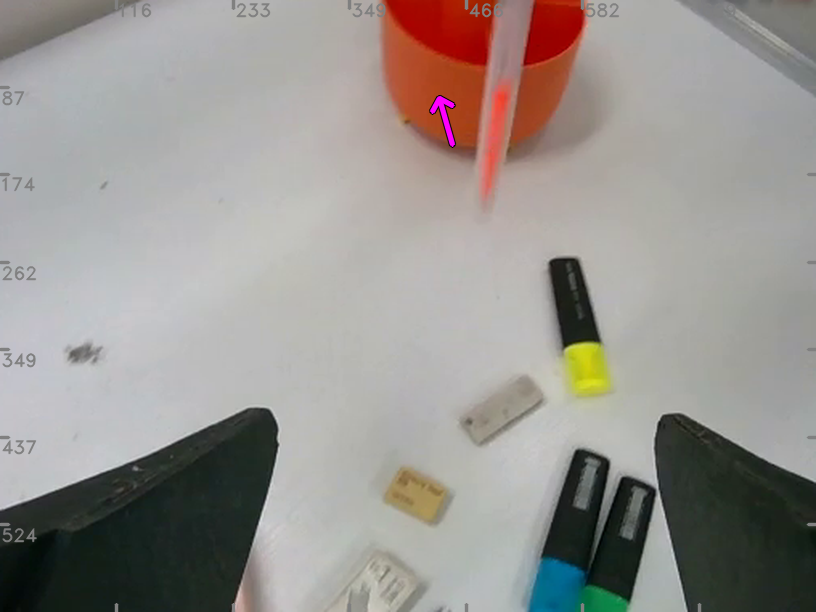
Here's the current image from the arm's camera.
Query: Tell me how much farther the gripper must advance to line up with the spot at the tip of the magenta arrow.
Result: 35.1cm
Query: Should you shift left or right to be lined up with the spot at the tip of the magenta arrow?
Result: left
